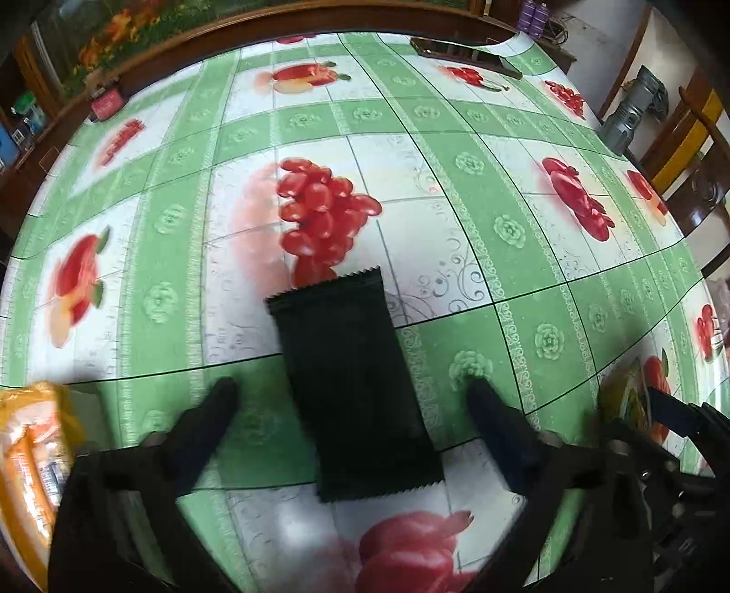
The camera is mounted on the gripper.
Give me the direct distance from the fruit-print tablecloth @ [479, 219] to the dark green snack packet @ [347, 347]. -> Somewhere around 10.7 cm.
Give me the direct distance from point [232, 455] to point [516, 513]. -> Somewhere around 13.7 cm.
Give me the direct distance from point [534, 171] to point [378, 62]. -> Somewhere around 21.5 cm.
